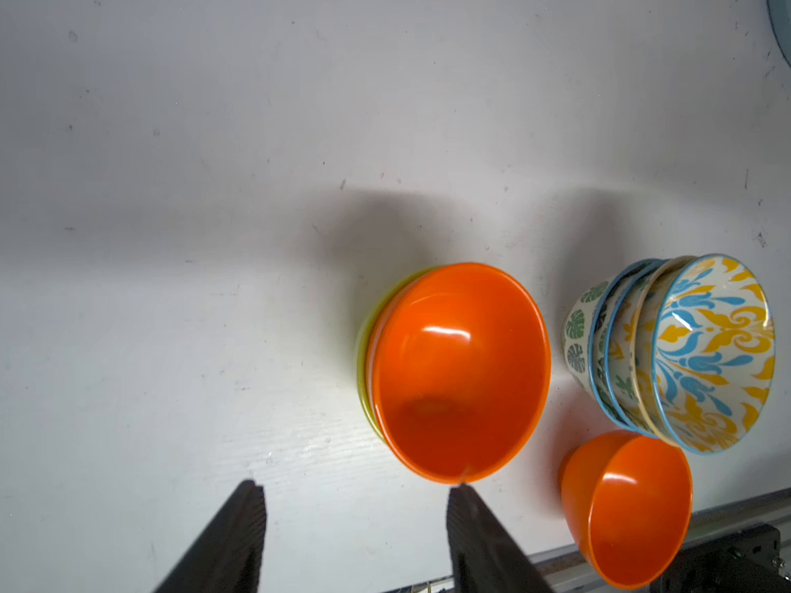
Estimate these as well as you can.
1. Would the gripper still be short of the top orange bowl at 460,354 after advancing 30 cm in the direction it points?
No.
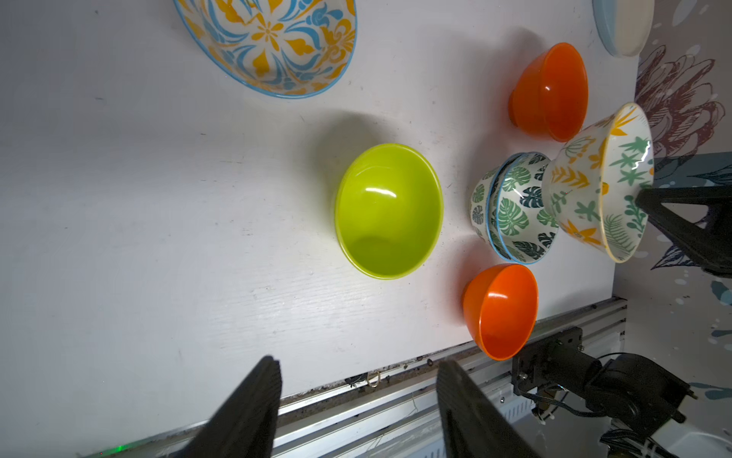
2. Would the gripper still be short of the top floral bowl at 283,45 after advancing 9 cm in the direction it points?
Yes.
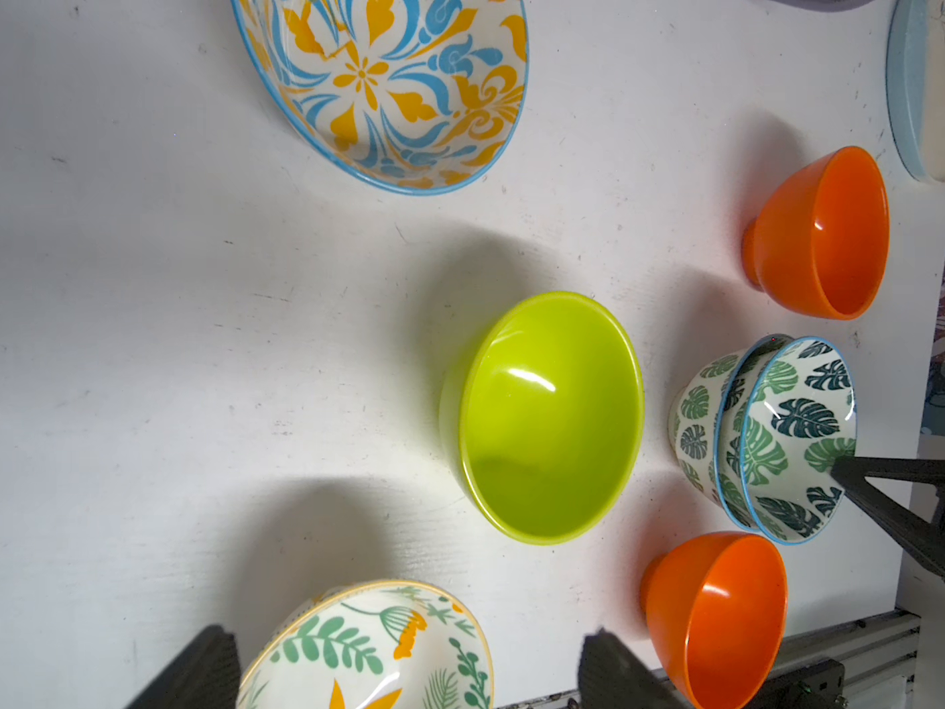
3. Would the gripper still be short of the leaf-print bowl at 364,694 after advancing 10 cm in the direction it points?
No.
